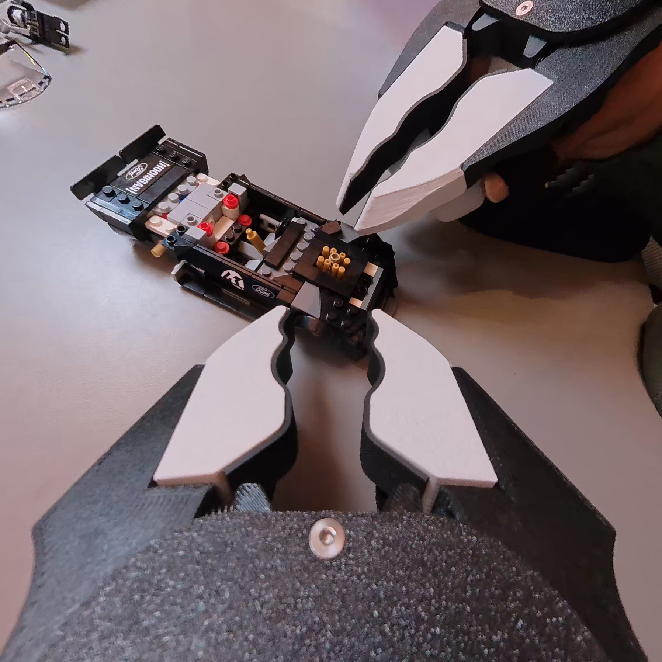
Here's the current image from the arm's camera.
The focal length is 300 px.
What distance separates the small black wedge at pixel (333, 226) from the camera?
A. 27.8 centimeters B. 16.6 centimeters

B.

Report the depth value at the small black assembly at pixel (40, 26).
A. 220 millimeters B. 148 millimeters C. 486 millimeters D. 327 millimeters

A.

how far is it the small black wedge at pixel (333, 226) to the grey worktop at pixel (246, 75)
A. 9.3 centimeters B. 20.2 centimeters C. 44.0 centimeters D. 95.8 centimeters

B.

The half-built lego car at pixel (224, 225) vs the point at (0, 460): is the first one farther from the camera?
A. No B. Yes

B.

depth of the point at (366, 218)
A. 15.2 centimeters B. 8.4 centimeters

A.

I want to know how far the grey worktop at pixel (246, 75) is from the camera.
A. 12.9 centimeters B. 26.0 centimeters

B.

